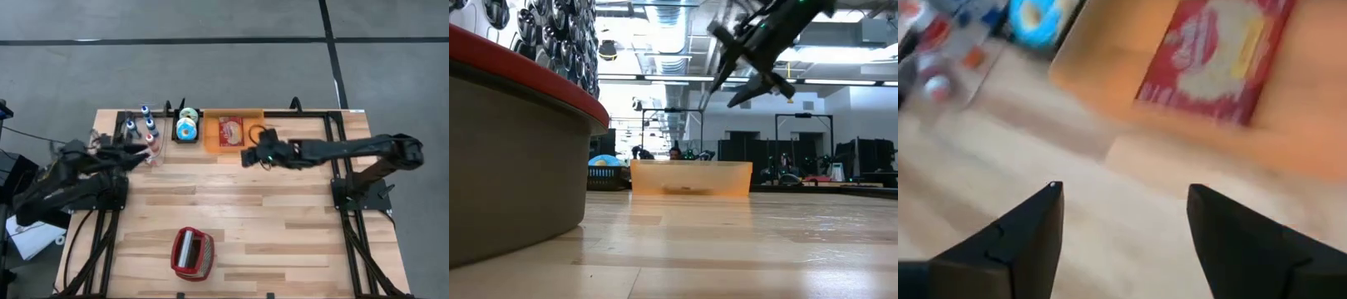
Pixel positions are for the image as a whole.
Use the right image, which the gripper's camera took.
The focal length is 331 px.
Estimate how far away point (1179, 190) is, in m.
0.28
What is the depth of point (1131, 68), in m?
0.35
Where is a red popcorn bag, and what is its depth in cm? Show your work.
Pixel: (1223, 43)
Opposite edges: (1170, 22), (1271, 60)
Apparent size = √((1271 − 1170)² + (60 − 22)²) = 108 px
Real size ≈ 10.1 cm
Depth = focal length × real size ÷ apparent size = 331 × 10.1 ÷ 108 = 31.0 cm
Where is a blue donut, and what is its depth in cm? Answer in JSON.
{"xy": [1037, 9], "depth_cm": 35.1}
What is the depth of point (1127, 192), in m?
0.30
